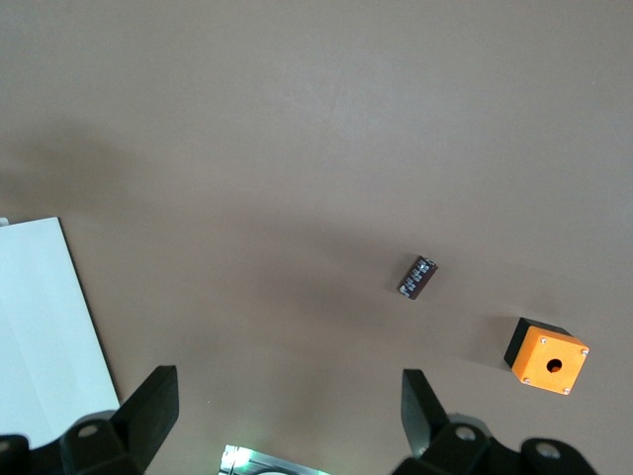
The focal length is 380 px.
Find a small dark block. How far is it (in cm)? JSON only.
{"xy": [422, 269], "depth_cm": 55.6}
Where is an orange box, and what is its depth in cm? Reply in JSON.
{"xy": [546, 356], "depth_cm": 53.1}
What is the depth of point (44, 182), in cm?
59.9
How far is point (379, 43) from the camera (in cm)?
51.9
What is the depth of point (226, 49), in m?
0.536
